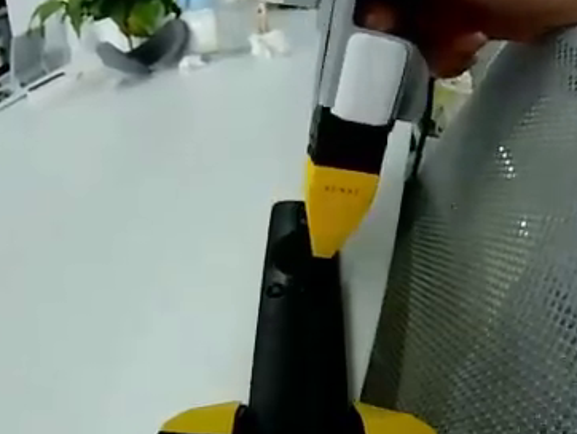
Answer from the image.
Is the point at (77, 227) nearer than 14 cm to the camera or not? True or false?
False.

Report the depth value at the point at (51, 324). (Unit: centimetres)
In camera coordinates, the point at (51, 324) has a depth of 15.3 cm.

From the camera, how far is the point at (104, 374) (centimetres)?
The camera is separated from the point at (104, 374) by 13.3 cm.

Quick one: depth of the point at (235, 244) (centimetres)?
In camera coordinates, the point at (235, 244) has a depth of 19.7 cm.

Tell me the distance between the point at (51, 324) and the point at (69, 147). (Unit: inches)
The distance separating the point at (51, 324) and the point at (69, 147) is roughly 10.2 in.

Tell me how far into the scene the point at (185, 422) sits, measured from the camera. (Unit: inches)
The depth of the point at (185, 422) is 3.3 in.

